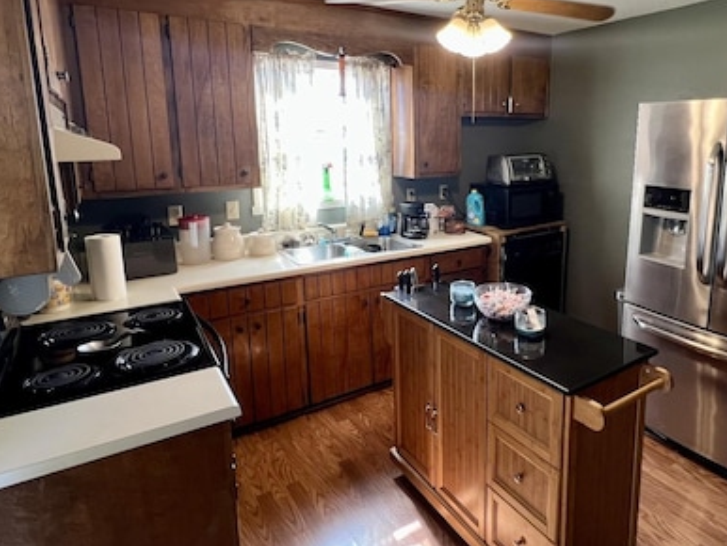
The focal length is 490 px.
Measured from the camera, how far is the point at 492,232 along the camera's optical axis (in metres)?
3.33

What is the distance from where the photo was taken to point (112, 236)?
2414 millimetres

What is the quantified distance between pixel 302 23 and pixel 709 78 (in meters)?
2.46

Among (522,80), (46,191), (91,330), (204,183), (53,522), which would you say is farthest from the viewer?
(522,80)

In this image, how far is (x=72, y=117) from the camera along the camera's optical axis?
95.1 inches

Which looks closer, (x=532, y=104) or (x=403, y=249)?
(x=403, y=249)

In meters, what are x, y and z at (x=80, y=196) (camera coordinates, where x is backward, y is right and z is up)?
(-2.47, -1.27, 0.37)

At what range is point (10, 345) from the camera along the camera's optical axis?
1912 mm

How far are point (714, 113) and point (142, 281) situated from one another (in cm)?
282

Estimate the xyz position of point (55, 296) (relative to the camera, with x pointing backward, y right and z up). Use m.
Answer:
(-2.41, -1.30, -0.08)

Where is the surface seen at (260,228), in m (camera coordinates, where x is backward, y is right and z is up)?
(-3.22, -0.61, 0.30)

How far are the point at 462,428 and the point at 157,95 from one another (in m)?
2.16

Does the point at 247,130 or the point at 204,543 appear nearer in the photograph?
the point at 204,543

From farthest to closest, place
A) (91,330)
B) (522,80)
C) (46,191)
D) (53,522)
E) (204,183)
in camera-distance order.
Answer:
(522,80)
(204,183)
(91,330)
(53,522)
(46,191)

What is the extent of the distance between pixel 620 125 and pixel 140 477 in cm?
333

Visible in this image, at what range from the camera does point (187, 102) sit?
266 centimetres

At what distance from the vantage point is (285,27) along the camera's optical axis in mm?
2765

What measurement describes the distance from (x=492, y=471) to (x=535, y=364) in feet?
1.63

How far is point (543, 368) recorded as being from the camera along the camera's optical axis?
144cm

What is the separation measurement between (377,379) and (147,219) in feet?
5.27

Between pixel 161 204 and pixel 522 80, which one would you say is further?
pixel 522 80

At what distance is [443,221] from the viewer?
3526 mm

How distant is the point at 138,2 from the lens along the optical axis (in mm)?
2461
